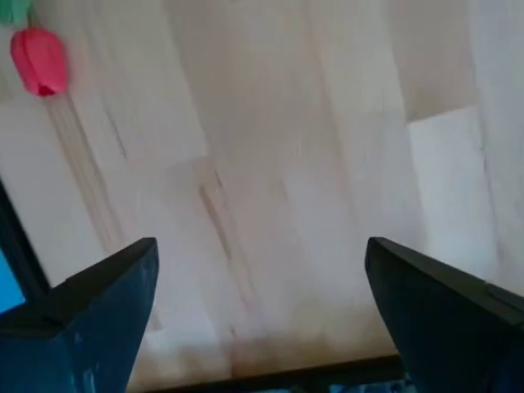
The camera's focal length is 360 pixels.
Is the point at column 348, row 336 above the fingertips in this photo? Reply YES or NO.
NO
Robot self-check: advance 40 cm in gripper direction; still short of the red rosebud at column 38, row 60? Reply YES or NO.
NO
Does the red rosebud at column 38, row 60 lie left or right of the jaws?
left
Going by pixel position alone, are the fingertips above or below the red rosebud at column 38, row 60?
below
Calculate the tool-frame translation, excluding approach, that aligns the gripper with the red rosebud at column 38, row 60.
left: 14.7 cm, then up: 5.6 cm
